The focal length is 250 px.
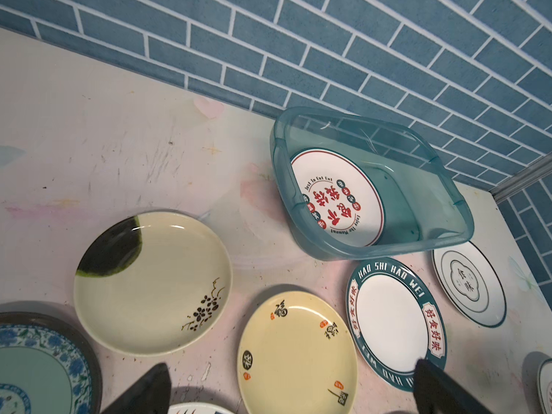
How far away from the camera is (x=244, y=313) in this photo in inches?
11.85

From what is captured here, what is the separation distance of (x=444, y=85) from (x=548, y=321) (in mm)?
535

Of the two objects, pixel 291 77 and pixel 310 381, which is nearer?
pixel 310 381

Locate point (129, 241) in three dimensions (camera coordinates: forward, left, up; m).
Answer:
(0.297, 0.167, -0.039)

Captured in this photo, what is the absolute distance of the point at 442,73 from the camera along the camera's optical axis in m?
0.46

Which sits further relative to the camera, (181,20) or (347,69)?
(347,69)

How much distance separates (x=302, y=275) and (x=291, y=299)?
0.04 meters

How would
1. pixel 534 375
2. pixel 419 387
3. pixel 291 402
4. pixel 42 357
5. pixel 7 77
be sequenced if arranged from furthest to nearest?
pixel 534 375
pixel 7 77
pixel 291 402
pixel 42 357
pixel 419 387

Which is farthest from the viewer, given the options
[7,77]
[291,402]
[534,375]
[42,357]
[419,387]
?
[534,375]

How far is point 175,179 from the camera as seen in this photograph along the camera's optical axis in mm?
366

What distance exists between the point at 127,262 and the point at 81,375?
0.339ft

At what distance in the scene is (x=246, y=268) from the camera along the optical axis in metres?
0.33

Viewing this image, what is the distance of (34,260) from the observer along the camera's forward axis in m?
0.26

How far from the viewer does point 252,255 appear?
0.34 m

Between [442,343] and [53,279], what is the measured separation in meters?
0.50

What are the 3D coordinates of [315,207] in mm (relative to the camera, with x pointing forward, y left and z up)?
(397, -65, -3)

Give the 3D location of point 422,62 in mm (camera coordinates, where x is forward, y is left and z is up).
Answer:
(447, -265, 243)

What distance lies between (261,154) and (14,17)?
0.40 metres

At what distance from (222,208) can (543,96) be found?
681 mm

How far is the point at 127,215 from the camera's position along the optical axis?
318 millimetres

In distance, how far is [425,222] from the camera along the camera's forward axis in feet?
1.65

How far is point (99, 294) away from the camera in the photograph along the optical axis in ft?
0.85
